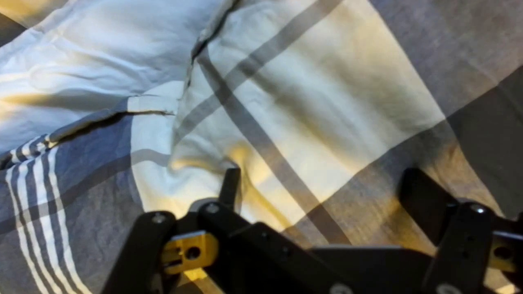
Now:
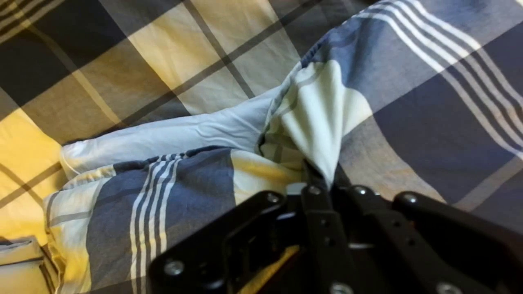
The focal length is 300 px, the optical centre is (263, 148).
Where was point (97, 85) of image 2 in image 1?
out of view
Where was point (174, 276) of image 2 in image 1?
on the gripper
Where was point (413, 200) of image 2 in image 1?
on the gripper
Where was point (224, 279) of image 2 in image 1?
on the gripper
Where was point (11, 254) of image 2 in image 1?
out of view
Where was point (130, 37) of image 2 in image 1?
out of view
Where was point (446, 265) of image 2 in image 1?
on the gripper
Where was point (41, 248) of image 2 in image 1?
out of view
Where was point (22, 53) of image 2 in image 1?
out of view
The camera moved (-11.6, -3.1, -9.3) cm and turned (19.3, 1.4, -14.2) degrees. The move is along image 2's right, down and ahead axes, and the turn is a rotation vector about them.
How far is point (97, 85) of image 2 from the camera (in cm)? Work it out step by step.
In image 1: out of view, so can't triangulate
Depth ≈ 35.9 cm
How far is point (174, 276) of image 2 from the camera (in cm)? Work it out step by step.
In image 1: it moves with the camera, so can't triangulate
Depth ≈ 8.2 cm
